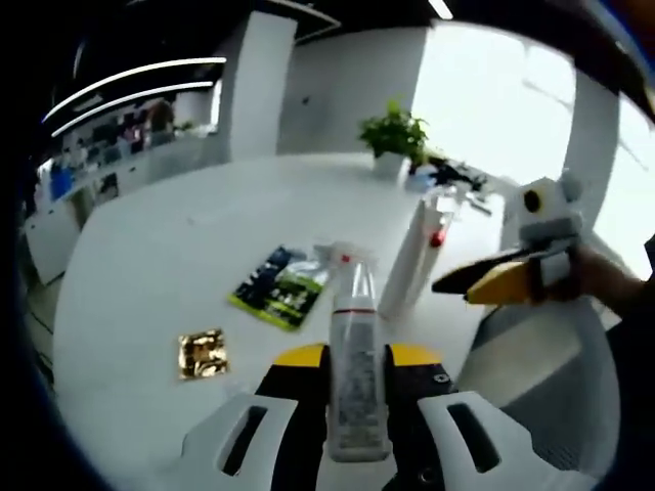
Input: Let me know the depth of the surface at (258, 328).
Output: ~24.4 cm
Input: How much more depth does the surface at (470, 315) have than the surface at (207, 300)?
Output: ~5.1 cm
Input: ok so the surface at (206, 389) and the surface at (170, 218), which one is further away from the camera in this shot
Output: The surface at (170, 218)
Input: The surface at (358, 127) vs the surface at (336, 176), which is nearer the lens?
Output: The surface at (336, 176)
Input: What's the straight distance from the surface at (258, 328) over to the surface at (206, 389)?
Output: ~10.5 cm
